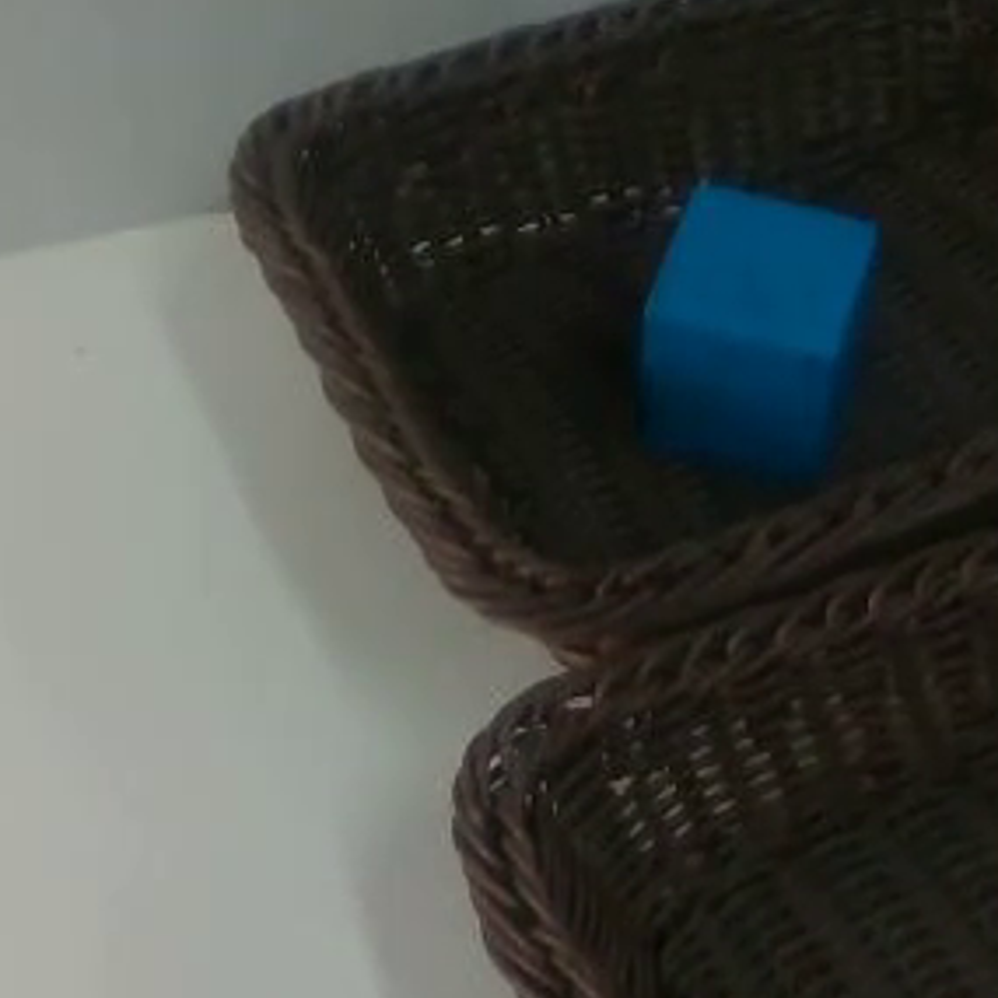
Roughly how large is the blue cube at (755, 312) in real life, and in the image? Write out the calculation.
Physical span: about 6.9 cm
Edges: (718, 462), (784, 201)
Span in pixels = sqrt((784 - 718)^2 + (462 - 201)^2) = 269 px
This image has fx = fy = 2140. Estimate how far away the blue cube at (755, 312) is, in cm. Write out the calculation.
Distance from the camera = focal length * physical span / span in pixels = 2140 * 6.9 / 269 = 54.9 cm
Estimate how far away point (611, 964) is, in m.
0.442
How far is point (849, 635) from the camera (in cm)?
48.1
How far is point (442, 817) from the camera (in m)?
0.515
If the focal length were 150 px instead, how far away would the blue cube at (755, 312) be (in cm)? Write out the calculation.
Distance from the camera = focal length * physical span / span in pixels = 150 * 6.9 / 269 = 3.8 cm
